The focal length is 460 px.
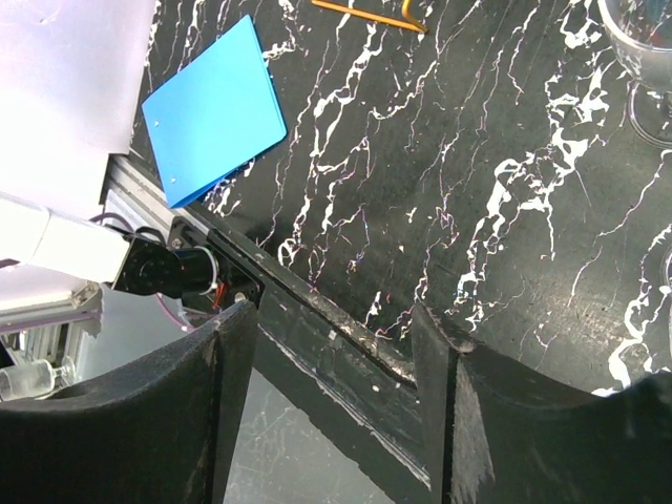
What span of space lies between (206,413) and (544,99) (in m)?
0.357

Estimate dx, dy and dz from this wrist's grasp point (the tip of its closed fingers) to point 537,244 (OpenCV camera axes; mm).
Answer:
(167, -26, 218)

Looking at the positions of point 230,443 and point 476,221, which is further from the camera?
point 476,221

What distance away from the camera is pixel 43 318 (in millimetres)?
794

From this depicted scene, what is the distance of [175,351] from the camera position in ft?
0.329

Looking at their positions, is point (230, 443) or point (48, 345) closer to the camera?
point (230, 443)

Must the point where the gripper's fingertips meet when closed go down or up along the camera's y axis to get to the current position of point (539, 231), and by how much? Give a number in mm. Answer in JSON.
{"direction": "up", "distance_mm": 36}

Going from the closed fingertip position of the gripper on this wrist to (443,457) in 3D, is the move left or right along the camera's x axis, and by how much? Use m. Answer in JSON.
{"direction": "right", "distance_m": 0.025}

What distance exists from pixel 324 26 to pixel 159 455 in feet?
1.605

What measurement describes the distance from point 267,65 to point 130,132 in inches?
13.62

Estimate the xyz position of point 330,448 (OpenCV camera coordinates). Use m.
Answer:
(-0.006, 0.228, 0.525)

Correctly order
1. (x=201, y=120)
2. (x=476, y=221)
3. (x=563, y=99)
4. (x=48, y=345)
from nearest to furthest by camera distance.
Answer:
(x=563, y=99), (x=476, y=221), (x=201, y=120), (x=48, y=345)

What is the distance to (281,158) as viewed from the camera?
1.755ft

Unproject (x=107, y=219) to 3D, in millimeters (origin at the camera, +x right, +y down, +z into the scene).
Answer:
(-392, -55, 797)

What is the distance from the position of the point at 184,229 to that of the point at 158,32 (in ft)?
0.945

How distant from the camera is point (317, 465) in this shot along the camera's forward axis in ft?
1.774

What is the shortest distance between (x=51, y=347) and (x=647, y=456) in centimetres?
114.1

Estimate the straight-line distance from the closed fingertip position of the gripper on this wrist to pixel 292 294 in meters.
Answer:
0.403

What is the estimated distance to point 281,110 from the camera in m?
0.529

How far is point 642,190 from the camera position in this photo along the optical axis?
0.319m

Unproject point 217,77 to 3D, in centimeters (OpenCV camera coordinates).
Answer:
(-14.8, -22.0, 58.1)

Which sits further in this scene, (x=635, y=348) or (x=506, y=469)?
(x=635, y=348)

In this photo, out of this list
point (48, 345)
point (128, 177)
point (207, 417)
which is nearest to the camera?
point (207, 417)

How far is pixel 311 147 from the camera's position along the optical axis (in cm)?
50.7

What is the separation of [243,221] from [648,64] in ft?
1.597

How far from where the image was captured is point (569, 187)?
34.9cm

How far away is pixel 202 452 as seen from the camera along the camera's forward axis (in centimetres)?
9.7
